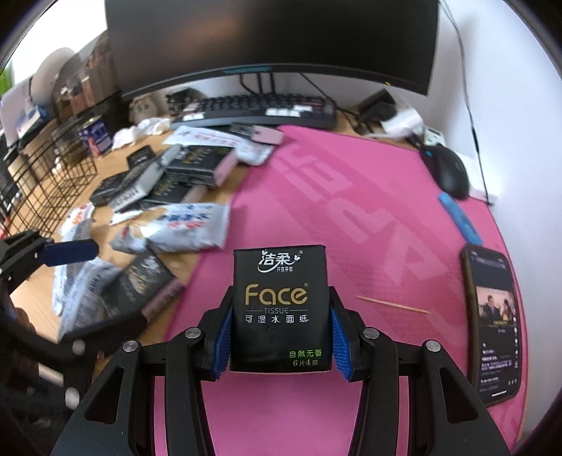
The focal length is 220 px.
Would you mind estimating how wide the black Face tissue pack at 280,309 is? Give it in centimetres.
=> 5 centimetres
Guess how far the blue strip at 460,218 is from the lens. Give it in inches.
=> 7 inches
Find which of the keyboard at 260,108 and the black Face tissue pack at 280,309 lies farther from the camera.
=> The keyboard
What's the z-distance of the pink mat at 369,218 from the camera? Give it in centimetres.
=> 18 centimetres
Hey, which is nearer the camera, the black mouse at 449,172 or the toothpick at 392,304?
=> The toothpick
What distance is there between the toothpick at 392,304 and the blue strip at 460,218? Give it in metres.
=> 0.13 metres
